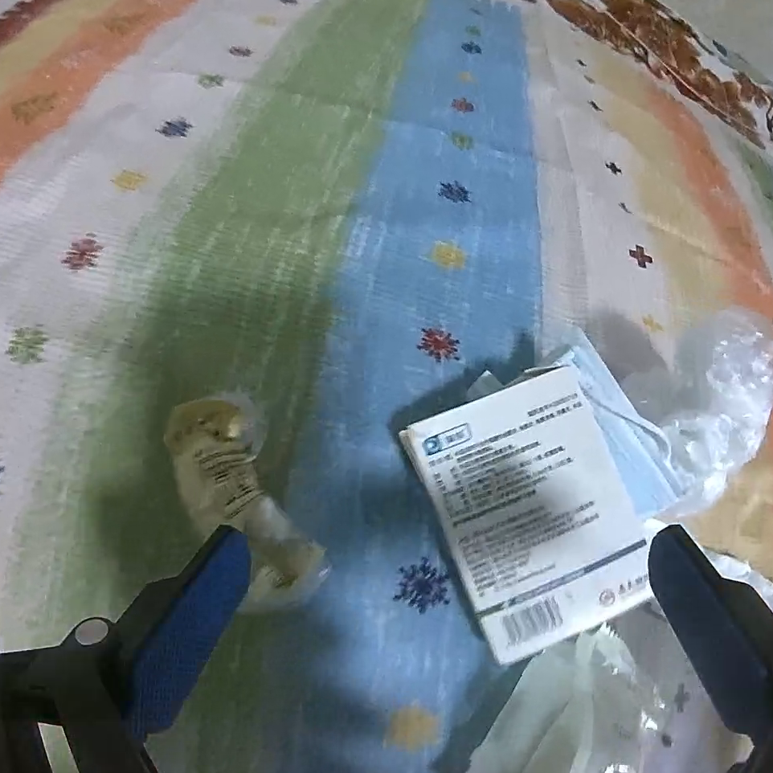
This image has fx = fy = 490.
> Is it true that the crumpled wrapper is anywhere but the left half of the image?
no
> On which side should I place a label so it sits over the white box @ <514, 509>, right or left?
right
> To move the crumpled wrapper toward the middle of the image, do I slide it right or left?
right
> Going by the picture, should the white box @ <514, 509> be shifted left or right to make it less off-centre?
left
